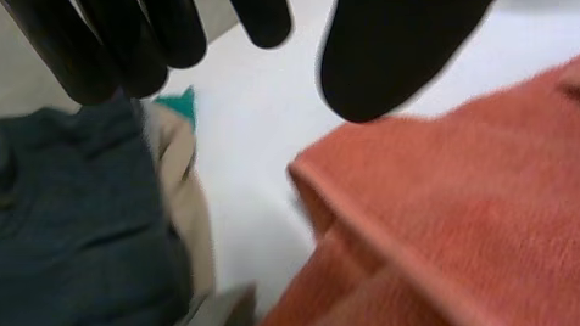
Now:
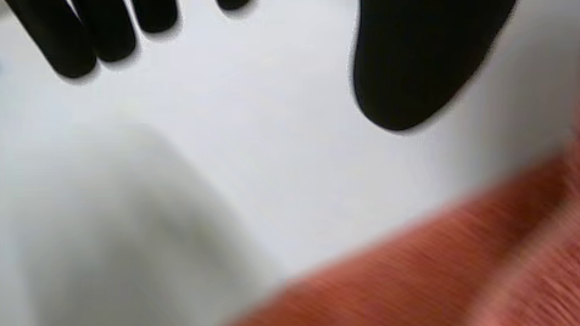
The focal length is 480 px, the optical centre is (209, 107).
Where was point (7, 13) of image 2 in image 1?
hidden
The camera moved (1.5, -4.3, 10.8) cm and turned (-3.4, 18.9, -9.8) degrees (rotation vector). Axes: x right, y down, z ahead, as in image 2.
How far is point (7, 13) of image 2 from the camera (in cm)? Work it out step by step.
In image 1: hidden, so can't triangulate
Depth by eye ≈ 60.4 cm
